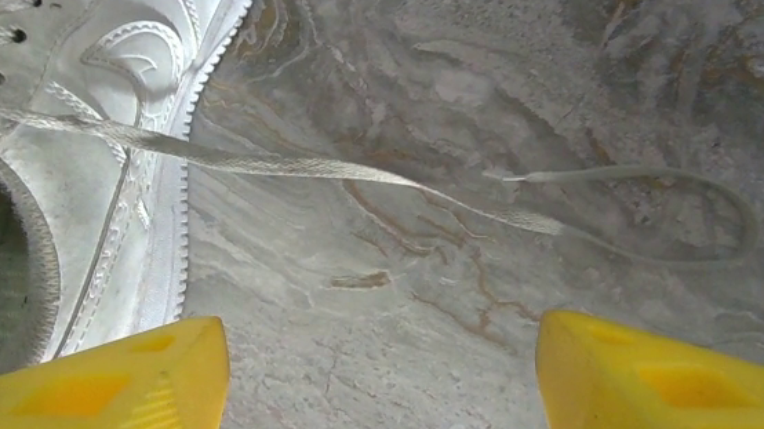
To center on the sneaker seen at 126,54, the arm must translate left.
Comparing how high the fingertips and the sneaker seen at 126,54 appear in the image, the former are lower.
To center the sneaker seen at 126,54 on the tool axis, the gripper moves 81mm to the left and 23mm up.
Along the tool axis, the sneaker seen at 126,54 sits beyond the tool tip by 97mm.
